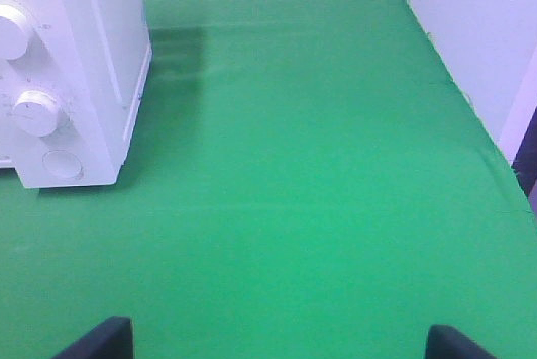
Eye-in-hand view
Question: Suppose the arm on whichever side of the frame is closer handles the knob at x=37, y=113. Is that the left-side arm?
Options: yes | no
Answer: yes

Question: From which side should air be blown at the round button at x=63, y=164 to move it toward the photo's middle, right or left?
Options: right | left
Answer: left

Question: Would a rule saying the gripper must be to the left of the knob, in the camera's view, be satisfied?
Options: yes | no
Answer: no

